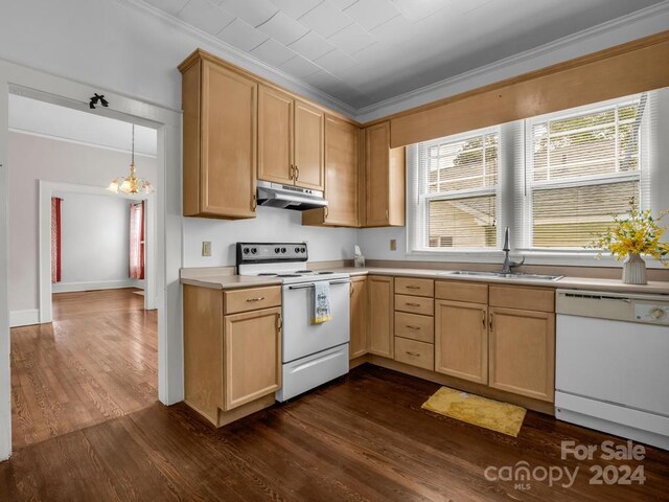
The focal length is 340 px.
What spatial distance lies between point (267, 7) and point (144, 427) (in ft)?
9.78

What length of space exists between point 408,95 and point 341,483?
11.7ft

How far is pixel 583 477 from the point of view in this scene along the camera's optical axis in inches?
67.7

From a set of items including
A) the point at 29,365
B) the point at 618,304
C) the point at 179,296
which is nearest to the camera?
the point at 618,304

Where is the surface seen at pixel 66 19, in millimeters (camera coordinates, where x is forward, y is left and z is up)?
(2055, 1637, 1414)

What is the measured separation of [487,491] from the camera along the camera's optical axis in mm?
1614

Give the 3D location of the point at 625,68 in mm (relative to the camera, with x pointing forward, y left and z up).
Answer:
(2309, -1997, 1251)

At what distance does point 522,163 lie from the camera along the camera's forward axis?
3.02 meters

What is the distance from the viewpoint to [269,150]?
2.80 meters

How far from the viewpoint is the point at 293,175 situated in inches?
118

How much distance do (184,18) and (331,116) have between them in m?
1.46

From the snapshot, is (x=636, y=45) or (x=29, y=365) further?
(x=29, y=365)

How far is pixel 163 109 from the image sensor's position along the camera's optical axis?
246 cm

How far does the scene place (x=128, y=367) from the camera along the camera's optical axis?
3199 millimetres

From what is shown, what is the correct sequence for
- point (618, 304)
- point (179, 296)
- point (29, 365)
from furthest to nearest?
point (29, 365) → point (179, 296) → point (618, 304)

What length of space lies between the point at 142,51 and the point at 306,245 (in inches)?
81.4

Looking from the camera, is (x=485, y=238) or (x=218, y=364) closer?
(x=218, y=364)

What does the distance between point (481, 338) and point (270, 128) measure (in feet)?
7.80

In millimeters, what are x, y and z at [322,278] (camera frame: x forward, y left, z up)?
(2748, 98, -226)

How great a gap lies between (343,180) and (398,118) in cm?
84

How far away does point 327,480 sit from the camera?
169 cm

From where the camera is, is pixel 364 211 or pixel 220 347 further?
pixel 364 211

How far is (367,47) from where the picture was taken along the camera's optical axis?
287 centimetres
